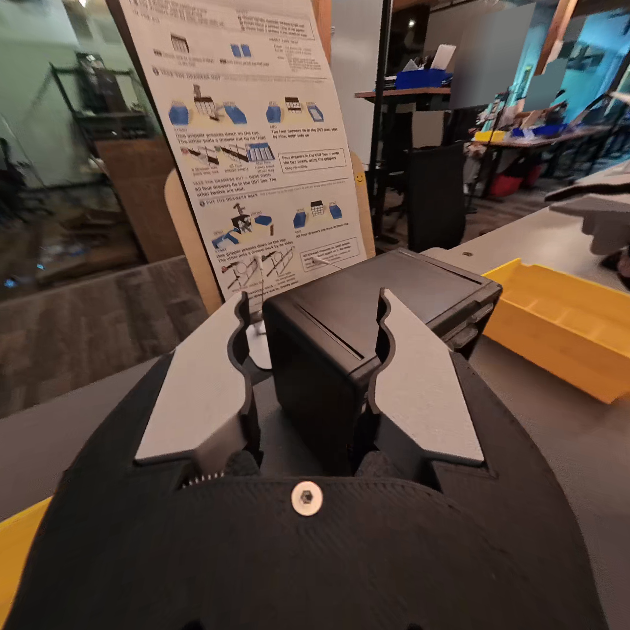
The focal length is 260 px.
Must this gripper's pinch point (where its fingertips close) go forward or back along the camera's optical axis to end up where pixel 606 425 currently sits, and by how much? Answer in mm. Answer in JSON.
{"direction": "forward", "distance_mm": 253}

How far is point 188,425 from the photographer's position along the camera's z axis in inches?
2.68

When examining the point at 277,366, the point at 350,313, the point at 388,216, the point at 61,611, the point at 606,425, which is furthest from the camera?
the point at 388,216

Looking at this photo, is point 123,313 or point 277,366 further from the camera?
point 123,313

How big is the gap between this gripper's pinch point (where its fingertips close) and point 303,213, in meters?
0.318

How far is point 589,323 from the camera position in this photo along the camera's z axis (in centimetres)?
55.2

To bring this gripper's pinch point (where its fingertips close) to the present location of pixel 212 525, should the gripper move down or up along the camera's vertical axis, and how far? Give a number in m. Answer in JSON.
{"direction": "down", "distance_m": 0.052}

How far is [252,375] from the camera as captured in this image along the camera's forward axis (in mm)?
496

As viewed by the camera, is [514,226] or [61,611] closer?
[61,611]

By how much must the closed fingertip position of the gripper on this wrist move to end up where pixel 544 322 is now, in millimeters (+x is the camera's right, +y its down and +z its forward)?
(397, 27, 305)

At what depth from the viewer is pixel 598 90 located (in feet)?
14.845

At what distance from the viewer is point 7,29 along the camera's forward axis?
12.106ft

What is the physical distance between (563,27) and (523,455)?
23.750 ft

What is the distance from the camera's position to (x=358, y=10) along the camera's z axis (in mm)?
4063

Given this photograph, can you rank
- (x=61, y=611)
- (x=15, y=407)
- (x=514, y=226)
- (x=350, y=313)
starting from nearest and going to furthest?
(x=61, y=611) < (x=350, y=313) < (x=514, y=226) < (x=15, y=407)

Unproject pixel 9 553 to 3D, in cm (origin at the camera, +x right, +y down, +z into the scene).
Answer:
(-28.4, 22.2, 24.6)

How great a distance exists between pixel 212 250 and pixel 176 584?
37.7 centimetres

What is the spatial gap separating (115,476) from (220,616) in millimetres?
37

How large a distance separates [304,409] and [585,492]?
37.2 centimetres

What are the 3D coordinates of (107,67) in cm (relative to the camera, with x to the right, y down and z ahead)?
(-336.8, -401.6, 428.2)

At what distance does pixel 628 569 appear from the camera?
279 mm

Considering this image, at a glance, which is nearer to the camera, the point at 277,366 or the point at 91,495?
the point at 91,495

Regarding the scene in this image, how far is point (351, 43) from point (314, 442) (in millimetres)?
5973

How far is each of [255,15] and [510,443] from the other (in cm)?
56.6

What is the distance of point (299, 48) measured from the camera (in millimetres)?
406

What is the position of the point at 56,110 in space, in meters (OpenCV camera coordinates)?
(-4.230, -3.354, 4.326)

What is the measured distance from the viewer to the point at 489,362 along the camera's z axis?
0.514m
